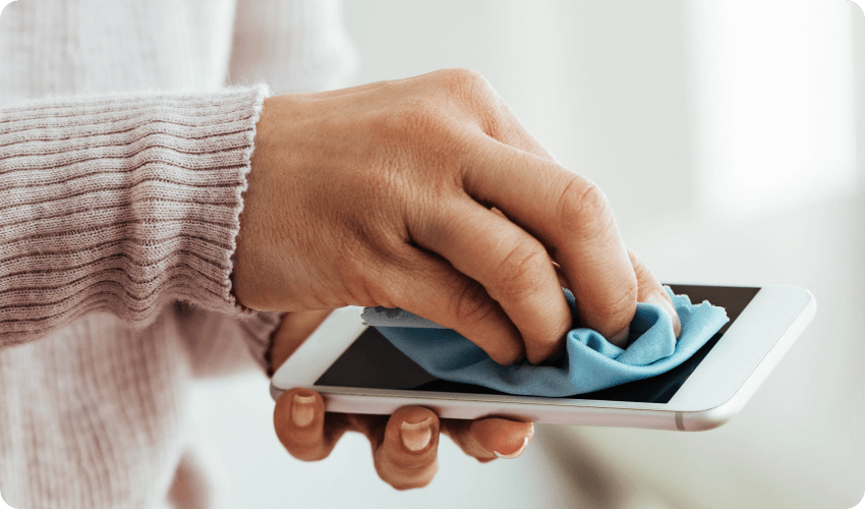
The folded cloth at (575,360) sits 8.7in from the camera.
